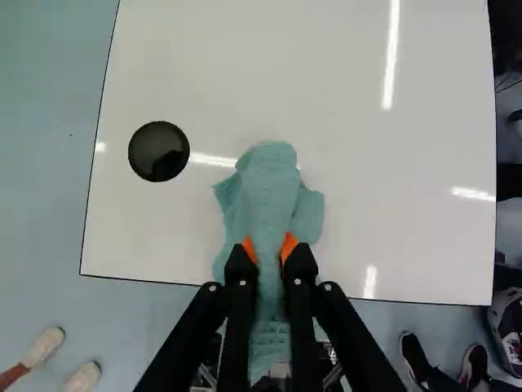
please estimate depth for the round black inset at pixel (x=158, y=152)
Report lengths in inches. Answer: 11.0 inches.
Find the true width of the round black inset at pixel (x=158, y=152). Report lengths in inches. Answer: 3.5 inches.
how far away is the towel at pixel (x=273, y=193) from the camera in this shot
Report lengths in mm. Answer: 150 millimeters.
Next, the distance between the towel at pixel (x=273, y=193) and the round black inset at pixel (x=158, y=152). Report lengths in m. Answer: 0.218 meters.
